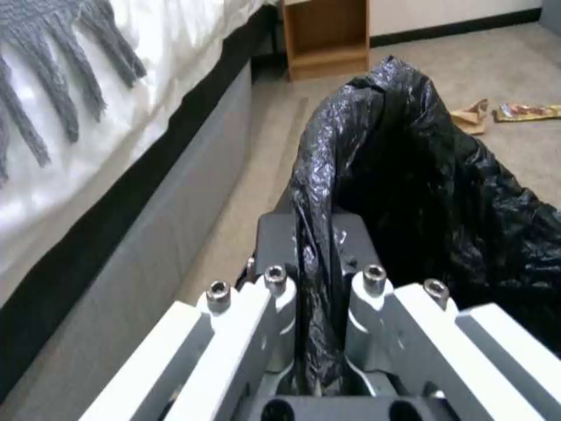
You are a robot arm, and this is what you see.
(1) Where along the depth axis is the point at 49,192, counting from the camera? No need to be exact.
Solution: Approx. 13 inches.
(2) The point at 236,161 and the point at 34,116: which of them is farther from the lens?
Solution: The point at 236,161.
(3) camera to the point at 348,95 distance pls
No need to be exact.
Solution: Approx. 6 inches.
